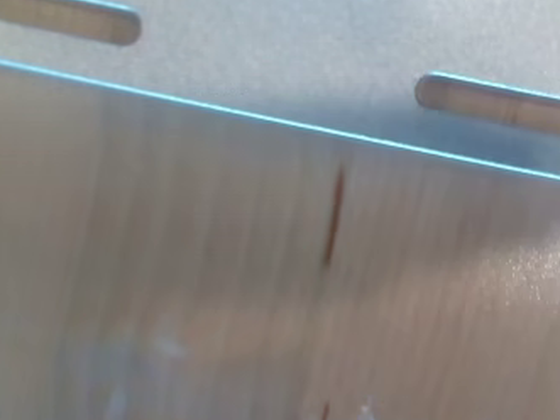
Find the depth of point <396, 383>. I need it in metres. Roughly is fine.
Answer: 0.17 metres
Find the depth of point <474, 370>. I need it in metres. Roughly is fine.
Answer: 0.17 metres
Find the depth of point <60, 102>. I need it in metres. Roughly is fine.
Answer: 0.17 metres
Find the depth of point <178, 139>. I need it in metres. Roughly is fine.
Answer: 0.17 metres
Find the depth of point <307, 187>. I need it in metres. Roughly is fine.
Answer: 0.16 metres
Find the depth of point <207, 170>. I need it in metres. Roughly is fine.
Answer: 0.17 metres
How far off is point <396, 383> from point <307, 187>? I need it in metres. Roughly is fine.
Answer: 0.04 metres
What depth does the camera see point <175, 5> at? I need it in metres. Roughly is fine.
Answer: 0.16 metres
